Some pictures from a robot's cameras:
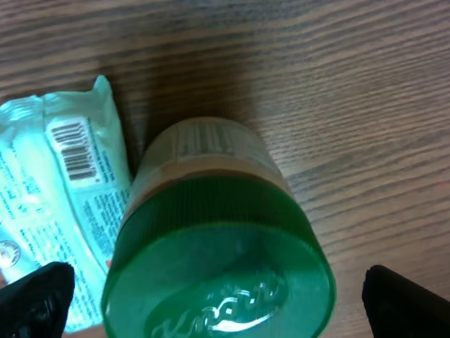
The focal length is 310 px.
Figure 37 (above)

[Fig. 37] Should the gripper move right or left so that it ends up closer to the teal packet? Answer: left
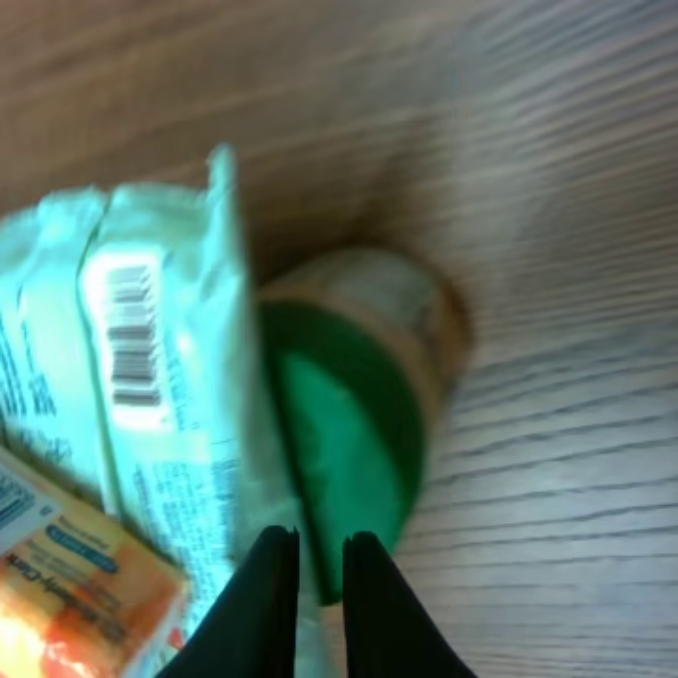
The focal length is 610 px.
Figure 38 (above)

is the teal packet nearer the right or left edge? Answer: left
